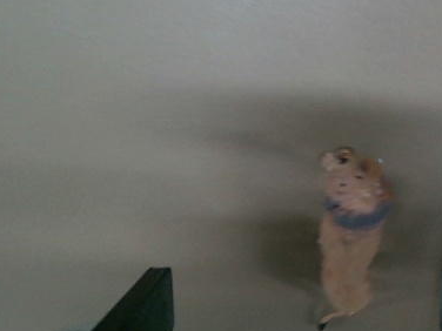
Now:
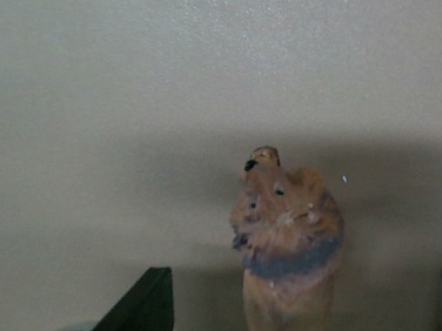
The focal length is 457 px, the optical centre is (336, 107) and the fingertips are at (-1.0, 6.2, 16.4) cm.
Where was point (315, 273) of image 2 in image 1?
[378, 224]
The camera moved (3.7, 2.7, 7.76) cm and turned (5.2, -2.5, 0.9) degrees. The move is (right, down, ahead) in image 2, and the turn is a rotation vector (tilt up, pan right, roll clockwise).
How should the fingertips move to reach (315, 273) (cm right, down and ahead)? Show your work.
In image 1: (378, 224)
Lens distortion: small
With the camera's turn undone = (378, 224) rotated by (-5.2, 2.5, -0.9) degrees = (402, 269)
Disparity in x = 402 - 315 = 87 px
Pixels from centre = 402 - 336 = 66 px
Depth = (focal length × move right - pixels from centre × move ahead) / disparity = (457 × 3.7 - 66 × 7.76) / 87 = (1690.9 - 512.16) / 87 = 1178.74 / 87 = 13.5 cm
Right of the camera = (x - centre x) × depth / focal length = (315 - 336) × 13.5 / 457 = -0.6 cm
Down from the camera = (y - centre y) × depth / focal length = (273 - 107) × 13.5 / 457 = 4.9 cm
Offset = (right, down, depth) - fingertips = (-0.6, 4.9, 13.5) - (-1.0, 6.2, 16.4) = (0.4, -1.3, -2.9) cm
Between the fingers? maybe
